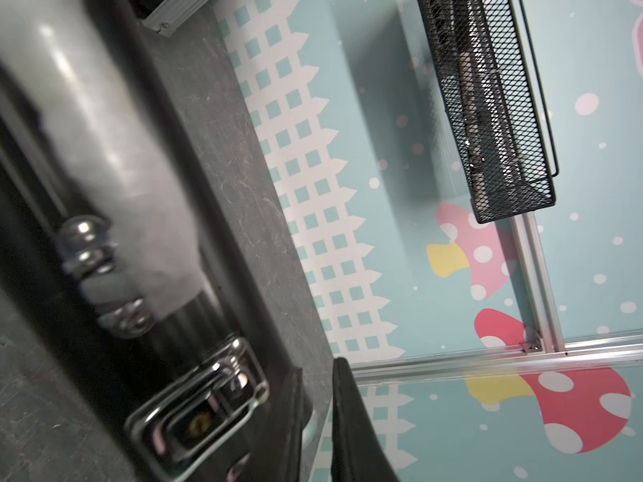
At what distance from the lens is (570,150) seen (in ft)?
1.55

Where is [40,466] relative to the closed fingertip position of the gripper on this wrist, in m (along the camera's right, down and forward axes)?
(-0.178, 0.087, 0.074)

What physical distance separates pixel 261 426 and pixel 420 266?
22.21 inches

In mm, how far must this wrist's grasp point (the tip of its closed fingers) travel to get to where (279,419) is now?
32

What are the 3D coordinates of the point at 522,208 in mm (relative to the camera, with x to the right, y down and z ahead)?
(260, -40, 358)

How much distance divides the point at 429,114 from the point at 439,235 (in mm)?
222

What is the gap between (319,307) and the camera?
2.214ft

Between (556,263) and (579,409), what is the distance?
225 mm

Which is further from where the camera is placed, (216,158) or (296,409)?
(216,158)

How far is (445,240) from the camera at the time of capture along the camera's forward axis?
0.56 metres

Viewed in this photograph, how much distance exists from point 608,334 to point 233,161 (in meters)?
0.74

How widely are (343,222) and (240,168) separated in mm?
252

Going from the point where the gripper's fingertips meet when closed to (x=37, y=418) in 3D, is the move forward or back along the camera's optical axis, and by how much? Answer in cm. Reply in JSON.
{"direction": "forward", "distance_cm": 7.7}

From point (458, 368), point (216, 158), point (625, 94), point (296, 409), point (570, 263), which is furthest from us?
point (458, 368)

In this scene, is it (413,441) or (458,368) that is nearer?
(413,441)

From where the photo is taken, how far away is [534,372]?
1.771ft

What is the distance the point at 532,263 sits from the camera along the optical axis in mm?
502

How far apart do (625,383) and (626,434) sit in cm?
10.0

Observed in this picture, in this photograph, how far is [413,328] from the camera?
2.064ft

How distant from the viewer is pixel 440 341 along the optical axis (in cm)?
61.9

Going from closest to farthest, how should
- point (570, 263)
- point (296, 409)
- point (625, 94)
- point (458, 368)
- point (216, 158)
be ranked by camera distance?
point (296, 409)
point (216, 158)
point (625, 94)
point (570, 263)
point (458, 368)

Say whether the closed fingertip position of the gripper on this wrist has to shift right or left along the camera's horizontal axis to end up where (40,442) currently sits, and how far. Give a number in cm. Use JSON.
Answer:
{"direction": "left", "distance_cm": 18.1}

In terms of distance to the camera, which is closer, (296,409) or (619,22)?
(296,409)

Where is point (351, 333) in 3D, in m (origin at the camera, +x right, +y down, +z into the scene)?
(0.073, 0.213, 0.676)

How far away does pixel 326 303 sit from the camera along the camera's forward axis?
2.202 feet

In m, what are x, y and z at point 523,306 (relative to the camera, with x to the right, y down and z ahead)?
(0.400, 0.121, 0.551)

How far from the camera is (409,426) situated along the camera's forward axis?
52.8 cm
